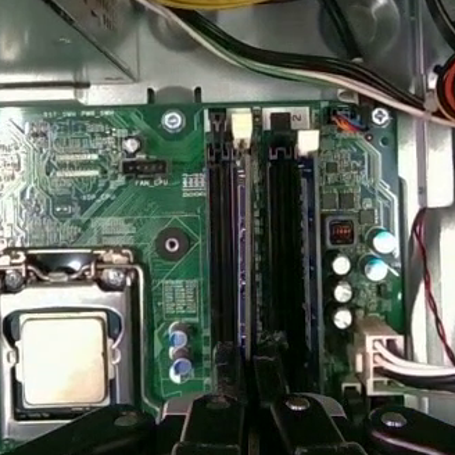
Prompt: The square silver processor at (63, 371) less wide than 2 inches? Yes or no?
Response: yes

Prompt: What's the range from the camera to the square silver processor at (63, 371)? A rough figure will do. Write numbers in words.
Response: seven inches

